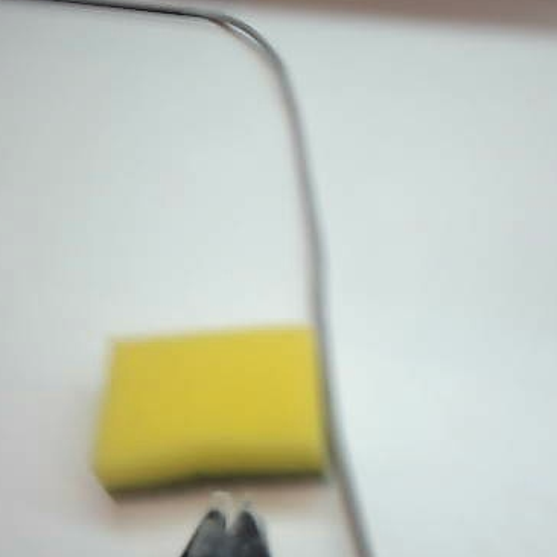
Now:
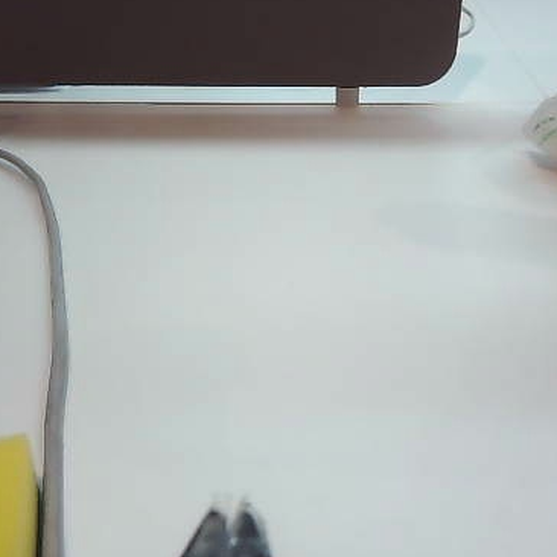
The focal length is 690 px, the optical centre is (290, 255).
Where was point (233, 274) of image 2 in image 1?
[455, 181]
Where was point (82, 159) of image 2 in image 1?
[311, 33]
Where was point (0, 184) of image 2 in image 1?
[242, 58]
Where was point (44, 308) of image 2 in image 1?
[294, 195]
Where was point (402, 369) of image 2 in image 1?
out of view
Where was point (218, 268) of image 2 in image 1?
[441, 173]
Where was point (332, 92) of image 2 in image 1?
out of view
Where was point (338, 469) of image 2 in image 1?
[544, 382]
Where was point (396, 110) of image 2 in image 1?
out of view
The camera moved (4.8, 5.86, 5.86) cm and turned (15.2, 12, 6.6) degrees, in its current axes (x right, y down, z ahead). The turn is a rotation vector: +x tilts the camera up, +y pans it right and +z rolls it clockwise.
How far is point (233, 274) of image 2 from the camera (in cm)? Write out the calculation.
In image 1: (455, 181)
Lens distortion: small
Without the rotation = (455, 181) rotated by (-15.2, -12, -6.6) degrees = (309, 355)
Parallax in y = 355 - 274 = 81 px
Pixels from centre = 355 - 255 = 100 px
Depth = (focal length × move down - pixels from centre × move ahead) / parallax = (690 × 5.86 - 100 × 5.86) / 81 = (4043.4 - 586) / 81 = 3457.4 / 81 = 42.7 cm
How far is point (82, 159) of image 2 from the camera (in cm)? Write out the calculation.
In image 1: (311, 33)
Lens distortion: small
Without the rotation = (311, 33) rotated by (-15.2, -12, -6.6) degrees = (152, 229)
Parallax in x = 152 - 82 = 70 px
Pixels from centre = 152 - 290 = -138 px
Depth = (focal length × move right - pixels from centre × move ahead) / parallax = (690 × 4.8 - (-138) × 5.86) / 70 = (3312 - (-808.68)) / 70 = 4120.68 / 70 = 58.9 cm
